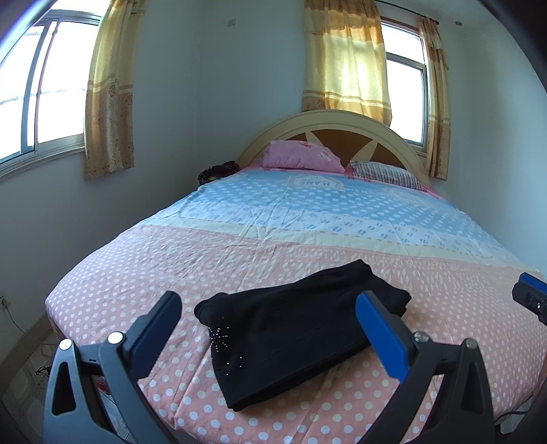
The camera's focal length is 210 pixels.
> What's the camera's distance to the point at (x=236, y=245) in cm?
48.2 cm
> From this vantage point, how far off is the point at (x=236, y=402) in cm?
15.2 cm
> What's the depth of the black pants at (x=294, y=328) in this frame in cm?
23.8 cm
> Locate the bed and estimate the distance from the camera (cm).
(x=274, y=260), 43.4 cm
